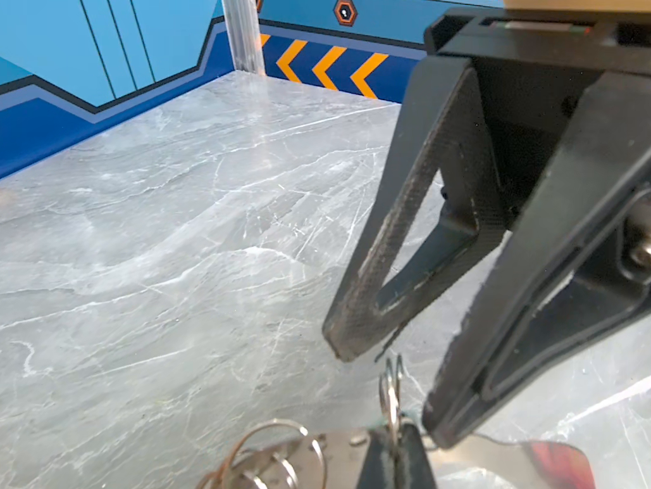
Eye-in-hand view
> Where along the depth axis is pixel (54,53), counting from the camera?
Estimated at 60.1 cm.
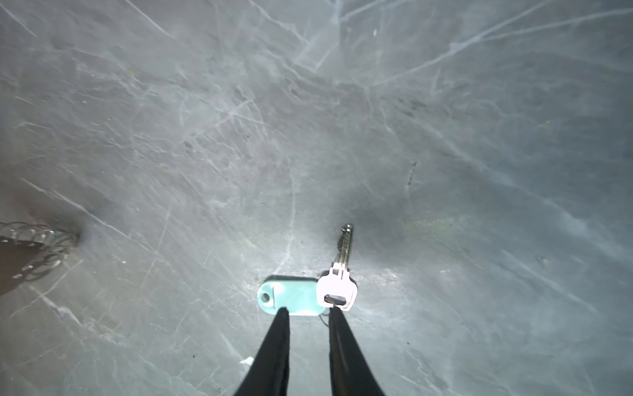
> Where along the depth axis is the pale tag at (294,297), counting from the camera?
Estimated at 15.1 cm.
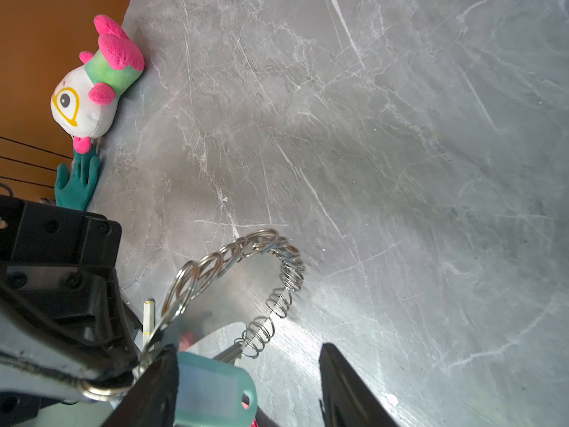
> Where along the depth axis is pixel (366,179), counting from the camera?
Estimated at 26.7 cm.
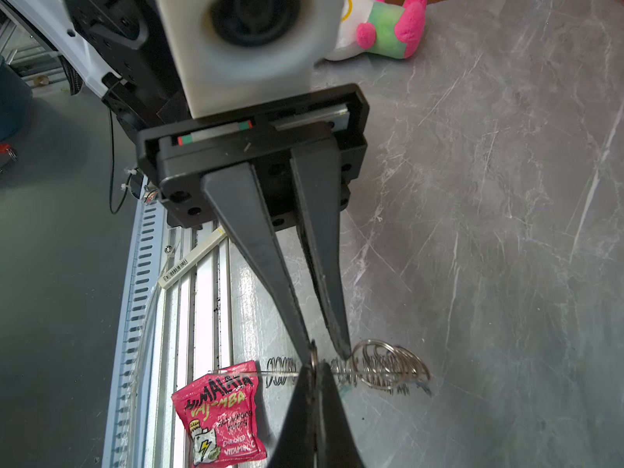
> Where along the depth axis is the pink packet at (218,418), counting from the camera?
Estimated at 25.2 cm.
